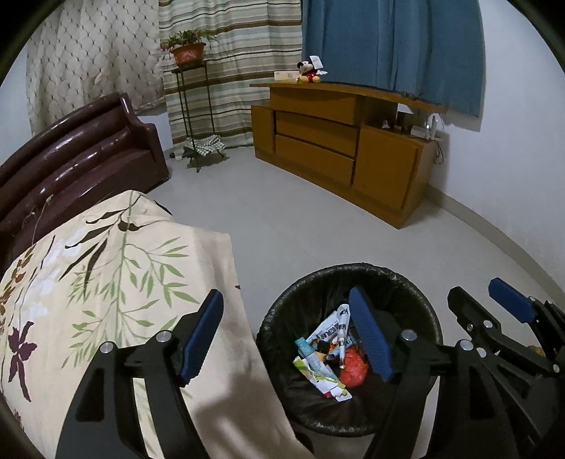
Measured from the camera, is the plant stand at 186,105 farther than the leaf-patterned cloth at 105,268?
yes

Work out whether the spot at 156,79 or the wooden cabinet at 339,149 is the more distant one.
the spot at 156,79

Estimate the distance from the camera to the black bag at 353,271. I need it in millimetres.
about 320 millimeters

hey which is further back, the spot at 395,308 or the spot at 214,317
the spot at 395,308

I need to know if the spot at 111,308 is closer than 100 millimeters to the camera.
no

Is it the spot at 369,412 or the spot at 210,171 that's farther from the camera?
the spot at 210,171

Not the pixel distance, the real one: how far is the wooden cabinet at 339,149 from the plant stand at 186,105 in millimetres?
about 1350 millimeters

